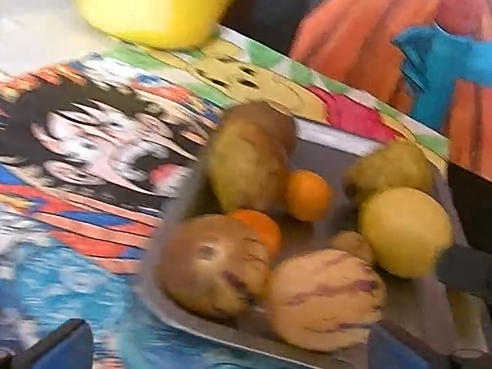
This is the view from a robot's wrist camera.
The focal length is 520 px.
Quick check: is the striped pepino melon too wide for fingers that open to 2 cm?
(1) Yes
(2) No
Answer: 1
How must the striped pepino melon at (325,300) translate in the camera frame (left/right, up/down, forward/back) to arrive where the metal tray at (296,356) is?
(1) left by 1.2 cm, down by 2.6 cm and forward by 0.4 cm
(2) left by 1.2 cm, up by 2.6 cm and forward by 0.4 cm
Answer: 1
